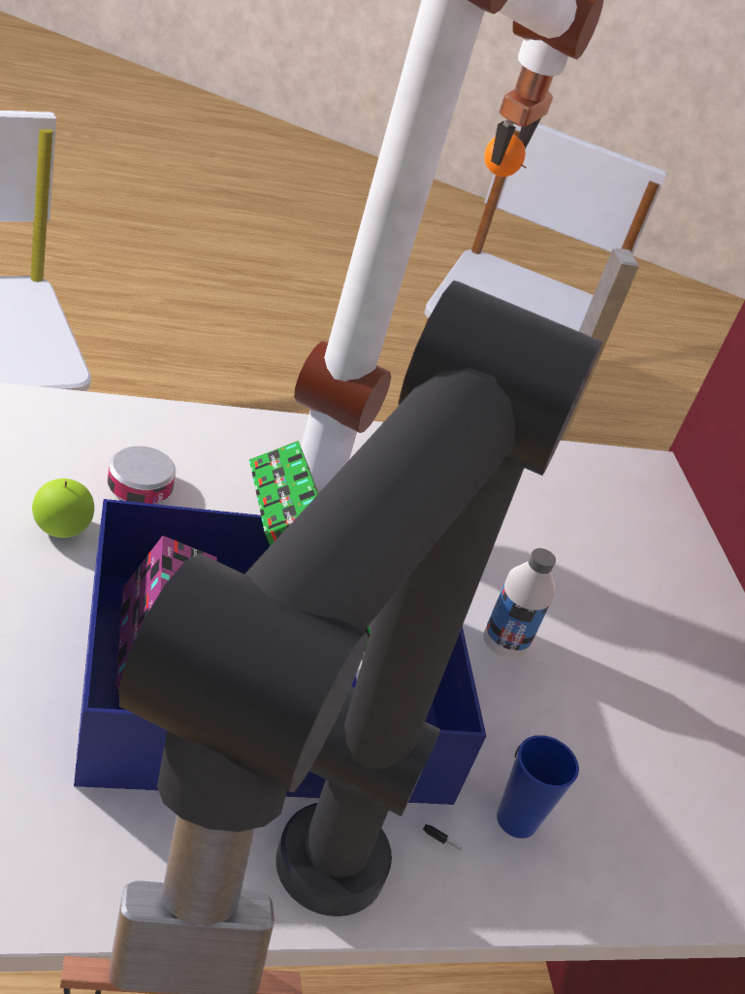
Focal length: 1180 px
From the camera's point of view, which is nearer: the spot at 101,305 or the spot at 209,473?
spot at 209,473
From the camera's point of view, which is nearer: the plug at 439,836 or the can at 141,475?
plug
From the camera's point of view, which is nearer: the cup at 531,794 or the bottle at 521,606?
cup
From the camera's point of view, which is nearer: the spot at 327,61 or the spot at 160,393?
spot at 160,393
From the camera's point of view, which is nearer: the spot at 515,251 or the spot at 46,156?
spot at 46,156
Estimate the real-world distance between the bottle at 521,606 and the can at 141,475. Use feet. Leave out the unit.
1.7
